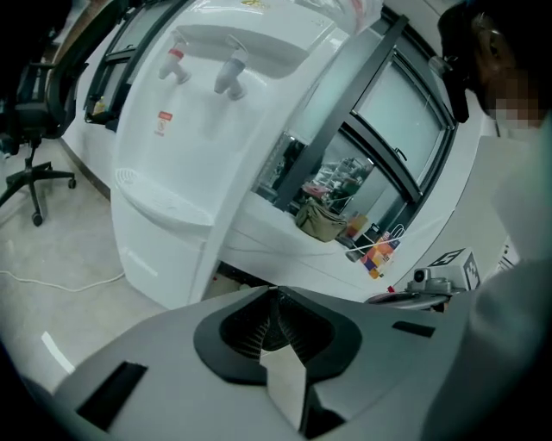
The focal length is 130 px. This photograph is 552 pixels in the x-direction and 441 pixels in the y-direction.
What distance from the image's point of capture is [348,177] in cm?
82.8

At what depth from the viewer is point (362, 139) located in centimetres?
60.3

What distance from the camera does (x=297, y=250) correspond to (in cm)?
56.9

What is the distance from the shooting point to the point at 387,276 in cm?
70.8

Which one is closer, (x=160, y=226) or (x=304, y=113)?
(x=160, y=226)

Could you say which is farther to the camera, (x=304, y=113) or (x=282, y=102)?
(x=304, y=113)

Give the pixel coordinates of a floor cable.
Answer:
(52,285)

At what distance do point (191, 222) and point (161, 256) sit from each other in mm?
152

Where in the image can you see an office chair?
(35, 171)

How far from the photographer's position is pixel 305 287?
2.142 feet

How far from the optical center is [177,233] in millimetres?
200

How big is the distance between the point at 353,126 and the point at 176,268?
971 millimetres

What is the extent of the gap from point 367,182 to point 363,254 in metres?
0.559

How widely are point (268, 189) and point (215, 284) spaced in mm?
585

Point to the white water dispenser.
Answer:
(202,129)

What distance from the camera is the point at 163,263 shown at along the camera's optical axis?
236 mm

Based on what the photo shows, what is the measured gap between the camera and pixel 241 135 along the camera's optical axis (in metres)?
0.163

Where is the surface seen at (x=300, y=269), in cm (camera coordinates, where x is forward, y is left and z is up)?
(60.6, -13.1, -23.5)

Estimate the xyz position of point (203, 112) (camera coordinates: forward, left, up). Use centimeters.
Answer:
(14.9, 10.8, 16.7)

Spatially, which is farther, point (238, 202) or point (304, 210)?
point (304, 210)
